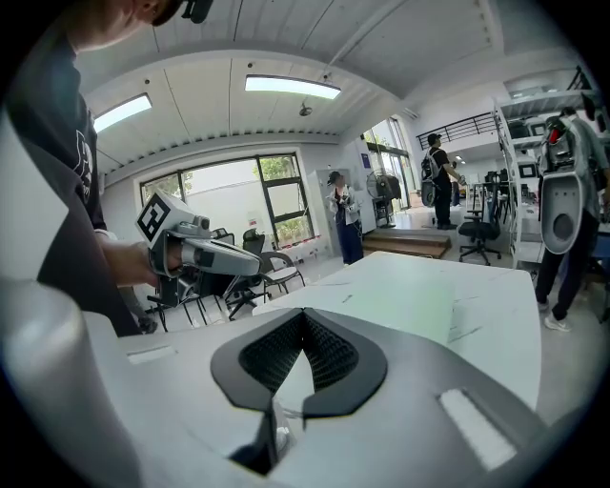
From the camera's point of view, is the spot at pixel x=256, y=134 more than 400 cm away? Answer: No
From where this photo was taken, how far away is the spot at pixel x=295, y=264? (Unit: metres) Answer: Approximately 3.054 m
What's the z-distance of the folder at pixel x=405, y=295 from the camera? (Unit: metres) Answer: Approximately 0.366 m
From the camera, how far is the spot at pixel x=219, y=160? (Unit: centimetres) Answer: Approximately 261.9 cm
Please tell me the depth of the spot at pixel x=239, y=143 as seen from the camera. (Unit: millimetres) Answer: Approximately 2383 mm
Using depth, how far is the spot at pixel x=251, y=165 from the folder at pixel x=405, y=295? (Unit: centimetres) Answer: Approximately 348.0 cm
